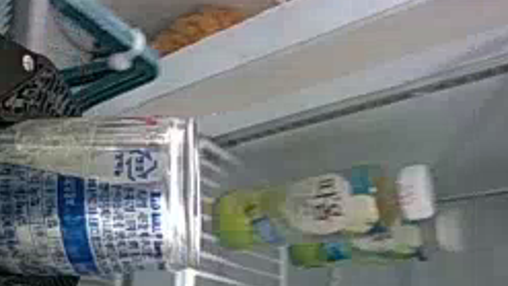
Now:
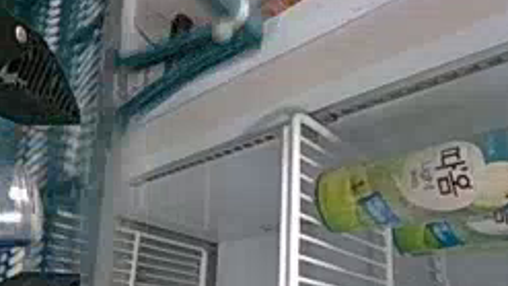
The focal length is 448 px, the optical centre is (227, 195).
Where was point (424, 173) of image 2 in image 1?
[304, 201]
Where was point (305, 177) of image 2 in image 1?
[206, 199]
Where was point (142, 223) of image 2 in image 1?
hidden
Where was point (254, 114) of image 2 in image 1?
hidden
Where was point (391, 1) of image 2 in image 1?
[274, 52]
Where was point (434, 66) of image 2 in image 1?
[316, 107]
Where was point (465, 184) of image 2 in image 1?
[337, 211]
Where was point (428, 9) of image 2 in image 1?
[305, 61]
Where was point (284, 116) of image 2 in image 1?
hidden
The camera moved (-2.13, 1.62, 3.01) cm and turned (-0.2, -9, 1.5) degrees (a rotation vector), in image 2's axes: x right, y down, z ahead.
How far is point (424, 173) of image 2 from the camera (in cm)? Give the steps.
Same point in image 1: (304, 201)
Lens distortion: small
With the camera's turn undone = (304, 201) rotated by (0.2, 9, -1.5) degrees = (379, 197)
Shift in x = 379 − 424 = -45 px
Pixels from centre = 379 − 227 = 152 px
Depth = (focal length × move right − pixels from centre × move ahead) ÷ shift = (448 × (-2.13) − 152 × 3.01) ÷ (-45) = (-954.24 − 457.52) ÷ (-45) = -1411.76 ÷ (-45) = 31.4 cm
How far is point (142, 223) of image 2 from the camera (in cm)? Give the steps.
Same point in image 1: hidden, so can't triangulate
Estimated depth ≈ 79.0 cm
